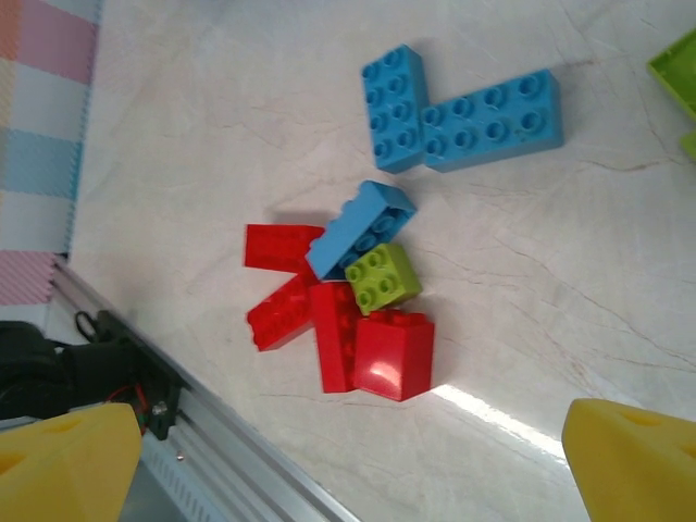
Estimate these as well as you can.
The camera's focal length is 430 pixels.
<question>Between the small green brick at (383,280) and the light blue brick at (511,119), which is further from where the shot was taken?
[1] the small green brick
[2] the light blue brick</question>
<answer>[1] the small green brick</answer>
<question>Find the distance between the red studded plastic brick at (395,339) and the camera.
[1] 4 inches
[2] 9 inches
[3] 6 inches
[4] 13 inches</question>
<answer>[2] 9 inches</answer>
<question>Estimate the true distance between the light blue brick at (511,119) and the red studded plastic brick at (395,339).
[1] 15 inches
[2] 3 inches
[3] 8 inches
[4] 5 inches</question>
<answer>[4] 5 inches</answer>
